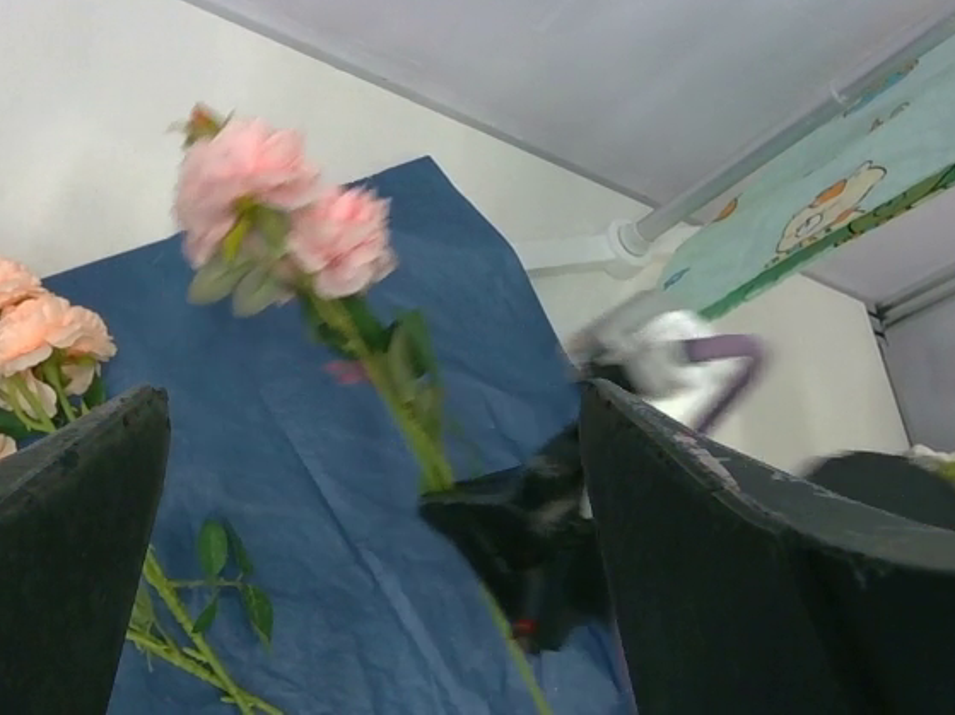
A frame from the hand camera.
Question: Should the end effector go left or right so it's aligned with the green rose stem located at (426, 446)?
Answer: Right

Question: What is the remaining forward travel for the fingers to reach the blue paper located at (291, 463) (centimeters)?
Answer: Roughly 15.6 cm

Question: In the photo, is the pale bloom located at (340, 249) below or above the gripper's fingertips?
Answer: Above

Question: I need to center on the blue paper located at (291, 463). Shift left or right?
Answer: Left

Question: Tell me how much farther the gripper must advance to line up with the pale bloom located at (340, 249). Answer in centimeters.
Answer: Roughly 16.8 cm

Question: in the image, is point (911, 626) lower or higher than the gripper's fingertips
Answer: Lower

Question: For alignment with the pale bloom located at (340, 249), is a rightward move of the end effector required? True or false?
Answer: False

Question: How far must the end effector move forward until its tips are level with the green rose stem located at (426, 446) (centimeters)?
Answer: Roughly 10.5 cm

